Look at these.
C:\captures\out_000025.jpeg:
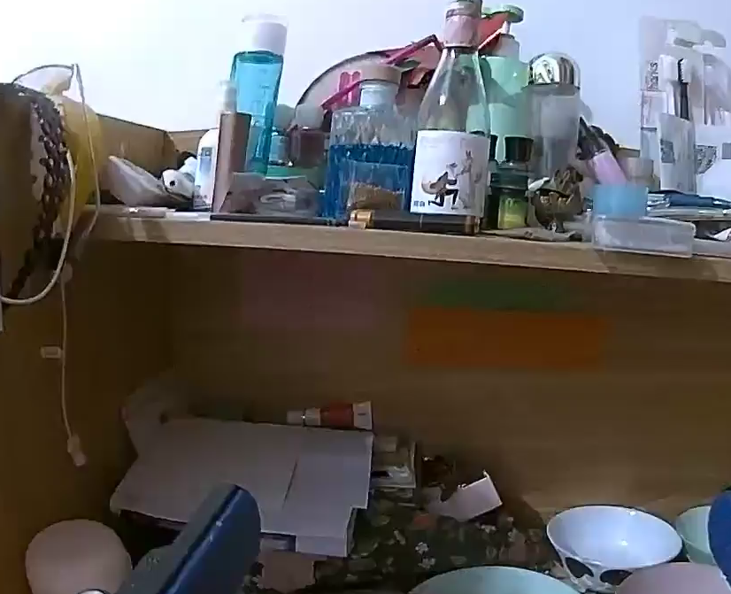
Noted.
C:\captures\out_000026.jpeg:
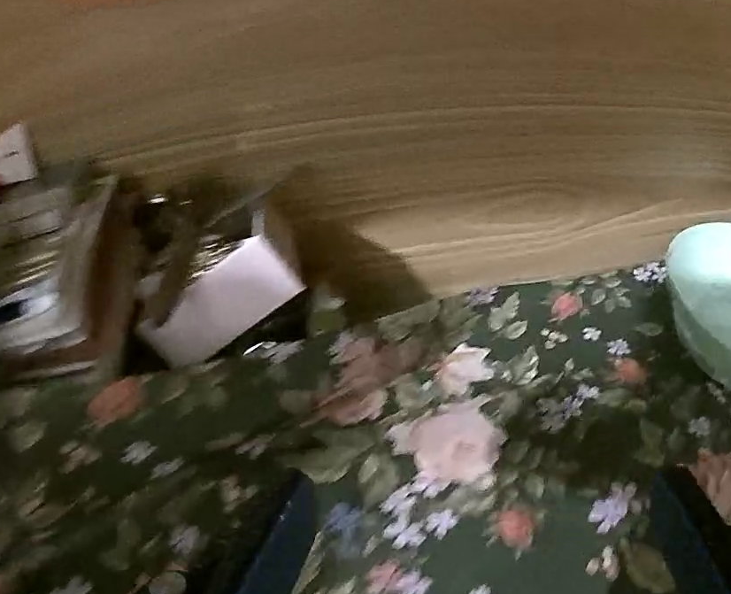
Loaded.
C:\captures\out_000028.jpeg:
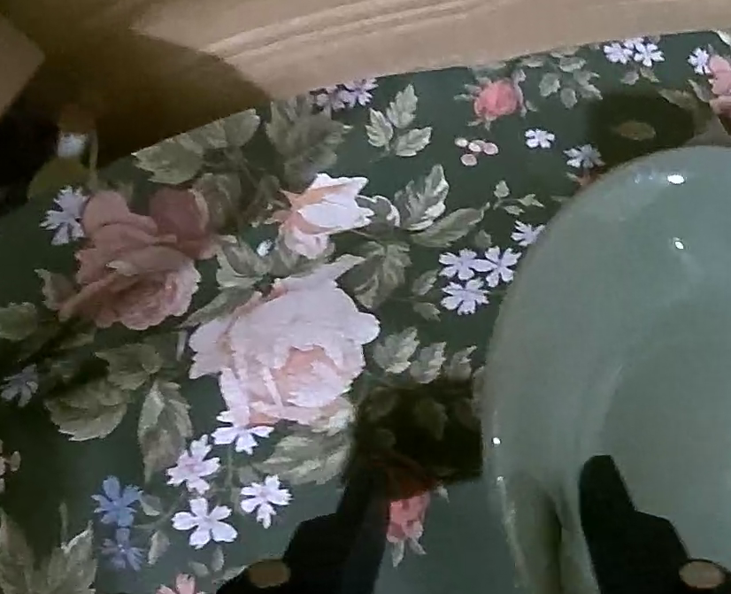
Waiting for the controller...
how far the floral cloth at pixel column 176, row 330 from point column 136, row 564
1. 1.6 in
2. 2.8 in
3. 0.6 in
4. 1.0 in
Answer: 2.
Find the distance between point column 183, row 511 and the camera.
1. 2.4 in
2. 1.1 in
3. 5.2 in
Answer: 3.
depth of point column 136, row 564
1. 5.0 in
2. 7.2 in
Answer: 1.
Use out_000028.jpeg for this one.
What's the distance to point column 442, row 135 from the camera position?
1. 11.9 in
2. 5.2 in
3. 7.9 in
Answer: 3.
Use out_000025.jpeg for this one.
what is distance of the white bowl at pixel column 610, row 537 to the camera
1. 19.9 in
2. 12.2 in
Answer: 1.
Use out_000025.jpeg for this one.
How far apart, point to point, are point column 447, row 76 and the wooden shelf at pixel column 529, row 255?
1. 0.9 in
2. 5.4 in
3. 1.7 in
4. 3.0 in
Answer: 2.
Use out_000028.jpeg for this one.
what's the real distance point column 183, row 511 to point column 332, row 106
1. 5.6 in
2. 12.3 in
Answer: 1.
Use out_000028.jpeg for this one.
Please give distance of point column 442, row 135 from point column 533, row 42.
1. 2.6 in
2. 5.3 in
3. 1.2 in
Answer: 1.
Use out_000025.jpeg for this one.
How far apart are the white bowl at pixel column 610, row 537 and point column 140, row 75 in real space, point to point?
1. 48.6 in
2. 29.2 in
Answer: 2.
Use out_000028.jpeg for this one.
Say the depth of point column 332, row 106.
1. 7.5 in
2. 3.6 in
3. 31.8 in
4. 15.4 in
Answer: 1.
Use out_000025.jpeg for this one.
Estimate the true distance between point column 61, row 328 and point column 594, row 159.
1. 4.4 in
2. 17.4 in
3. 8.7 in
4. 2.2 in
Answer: 2.
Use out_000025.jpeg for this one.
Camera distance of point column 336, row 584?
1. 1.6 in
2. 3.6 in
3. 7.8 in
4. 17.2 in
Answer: 4.
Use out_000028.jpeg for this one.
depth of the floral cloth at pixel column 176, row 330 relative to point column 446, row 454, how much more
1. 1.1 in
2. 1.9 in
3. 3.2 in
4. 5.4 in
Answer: 1.
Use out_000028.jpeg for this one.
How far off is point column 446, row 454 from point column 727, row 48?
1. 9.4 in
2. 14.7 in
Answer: 1.
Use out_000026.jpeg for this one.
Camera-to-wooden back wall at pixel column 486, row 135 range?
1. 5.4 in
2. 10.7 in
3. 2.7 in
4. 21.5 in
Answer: 2.
